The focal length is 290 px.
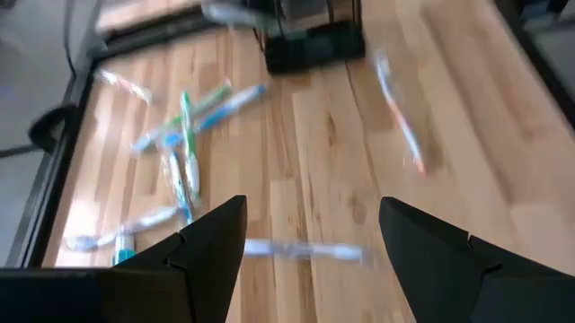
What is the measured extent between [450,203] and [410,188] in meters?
0.045

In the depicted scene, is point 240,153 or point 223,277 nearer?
point 223,277

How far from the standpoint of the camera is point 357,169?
0.375 m

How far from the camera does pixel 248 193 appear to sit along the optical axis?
1.310 ft

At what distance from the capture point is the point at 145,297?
0.046 meters

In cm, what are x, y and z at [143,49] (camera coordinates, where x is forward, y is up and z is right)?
(60.1, 23.9, -30.3)

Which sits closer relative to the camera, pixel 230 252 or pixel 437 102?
pixel 230 252

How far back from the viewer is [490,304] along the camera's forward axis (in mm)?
55

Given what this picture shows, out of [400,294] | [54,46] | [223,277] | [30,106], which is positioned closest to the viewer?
[223,277]

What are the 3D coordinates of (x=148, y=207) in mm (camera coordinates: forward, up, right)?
(429, -64, -208)

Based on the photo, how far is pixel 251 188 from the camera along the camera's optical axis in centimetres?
40.1

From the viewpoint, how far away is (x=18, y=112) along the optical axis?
6.776ft

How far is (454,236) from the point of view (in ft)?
0.241

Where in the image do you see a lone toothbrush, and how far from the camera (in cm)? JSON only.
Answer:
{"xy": [305, 251], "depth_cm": 34.4}

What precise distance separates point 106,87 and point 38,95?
6.996 feet

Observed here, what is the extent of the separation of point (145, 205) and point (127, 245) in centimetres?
6.3

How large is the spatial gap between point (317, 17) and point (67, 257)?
551 millimetres

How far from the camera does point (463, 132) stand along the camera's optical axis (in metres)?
0.360
